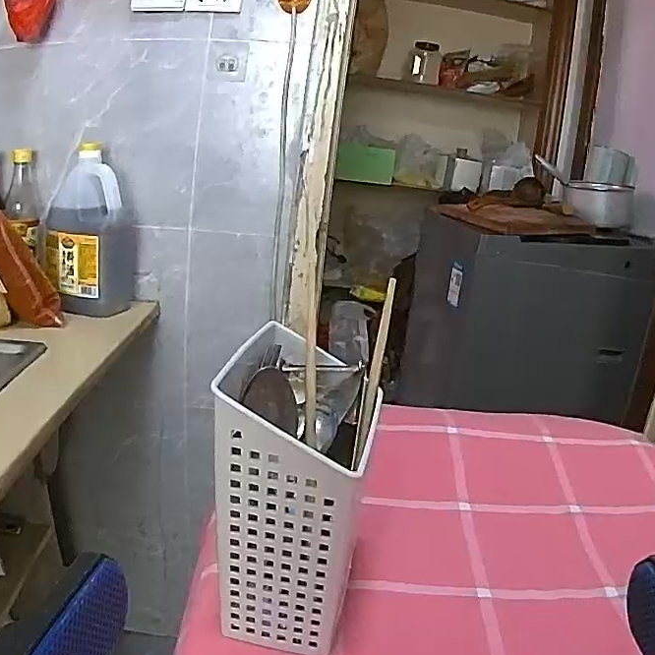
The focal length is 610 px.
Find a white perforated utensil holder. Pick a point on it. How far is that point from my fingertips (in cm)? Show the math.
Where the fingertips would meet: pixel (377, 542), depth ≈ 13.1 cm
White perforated utensil holder: pixel (286, 506), depth ≈ 30.1 cm
Forward = object depth - fingertip depth = 30.1 - 13.1 = 17.0 cm
Right of the fingertips ≈ -4.6 cm
Down from the fingertips ≈ 2.7 cm
Straight-line distance = sqrt(forward^2 + right^2 + down^2) = sqrt(17.0^2 + (-4.6)^2 + 2.7^2) = 17.8 cm
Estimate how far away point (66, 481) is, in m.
1.03
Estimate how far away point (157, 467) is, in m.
1.03
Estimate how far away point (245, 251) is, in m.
0.91
